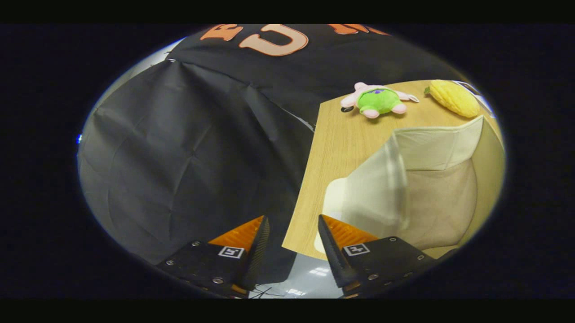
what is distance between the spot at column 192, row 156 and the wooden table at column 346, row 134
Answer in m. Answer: roughly 0.640 m
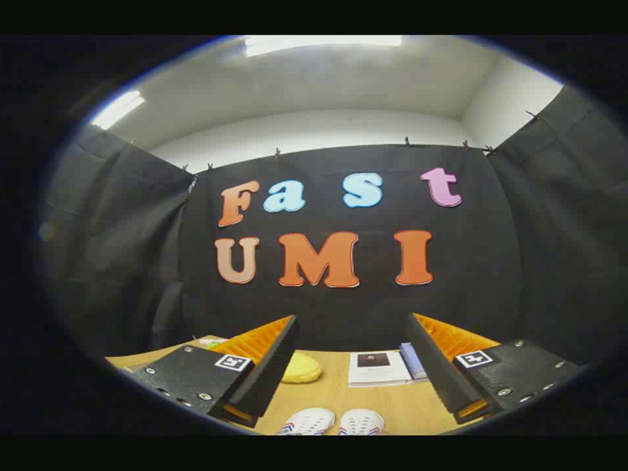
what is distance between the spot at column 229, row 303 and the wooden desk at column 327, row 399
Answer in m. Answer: roughly 0.663 m
